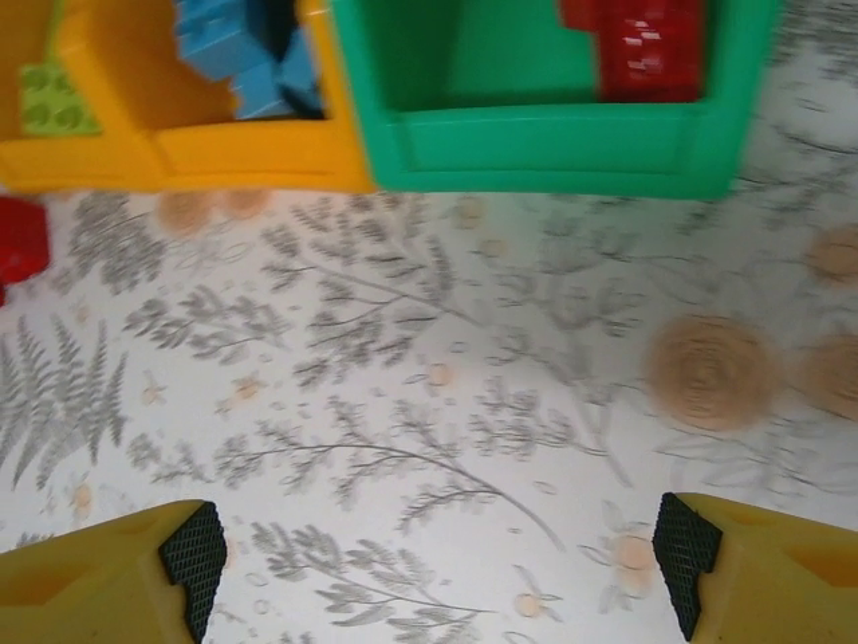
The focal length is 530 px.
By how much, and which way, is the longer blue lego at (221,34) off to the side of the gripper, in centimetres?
My estimate is 8.5 centimetres to the left.
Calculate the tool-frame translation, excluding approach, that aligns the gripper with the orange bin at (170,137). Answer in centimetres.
The sideways and vertical offset from the gripper's axis to the orange bin at (170,137) is 11.3 centimetres to the left and 4.9 centimetres up.
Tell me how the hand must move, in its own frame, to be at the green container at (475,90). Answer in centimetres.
It's 1.8 centimetres to the right, 6.7 centimetres up and 16.7 centimetres forward in the gripper's frame.
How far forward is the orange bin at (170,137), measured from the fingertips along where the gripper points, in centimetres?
16.7 centimetres in the pointing direction.
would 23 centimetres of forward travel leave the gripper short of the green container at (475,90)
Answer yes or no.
no
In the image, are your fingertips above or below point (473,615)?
The fingertips appear above point (473,615) in the image.
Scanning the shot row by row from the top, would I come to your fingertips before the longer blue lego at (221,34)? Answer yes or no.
No.
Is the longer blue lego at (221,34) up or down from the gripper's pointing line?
It's up in the gripper's frame.
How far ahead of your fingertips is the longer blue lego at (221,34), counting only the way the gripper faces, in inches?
Close to 6.6 inches.
